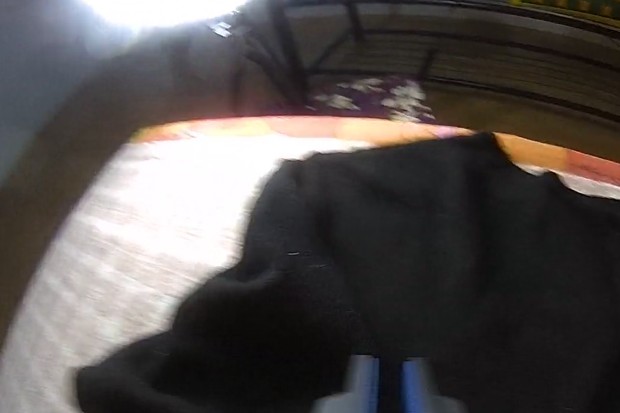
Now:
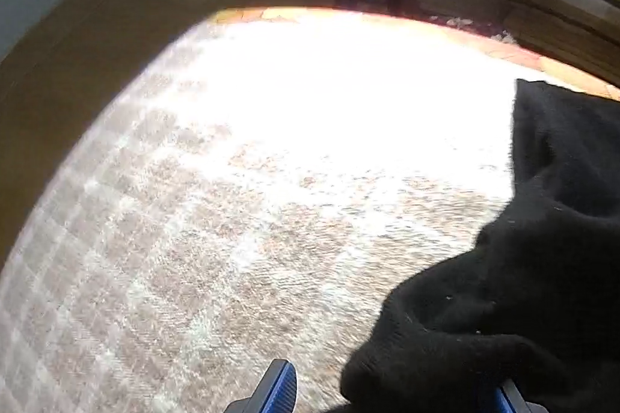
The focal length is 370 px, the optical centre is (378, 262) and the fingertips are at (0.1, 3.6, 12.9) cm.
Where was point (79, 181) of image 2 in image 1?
[49, 279]
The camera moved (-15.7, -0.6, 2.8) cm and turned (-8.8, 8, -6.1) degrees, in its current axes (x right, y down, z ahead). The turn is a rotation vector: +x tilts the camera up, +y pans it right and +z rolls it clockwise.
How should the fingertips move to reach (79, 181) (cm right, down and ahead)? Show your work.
Match in image 1: (49, 279)
Lens distortion: too large to triangulate
Depth ~ 18.0 cm
Right of the camera ~ -19.7 cm
Down from the camera ~ -5.3 cm
Offset = (right, down, depth) - fingertips = (-19.7, -5.3, 18.0) - (0.1, 3.6, 12.9) = (-19.8, -8.9, 5.1) cm
Between the fingers? no
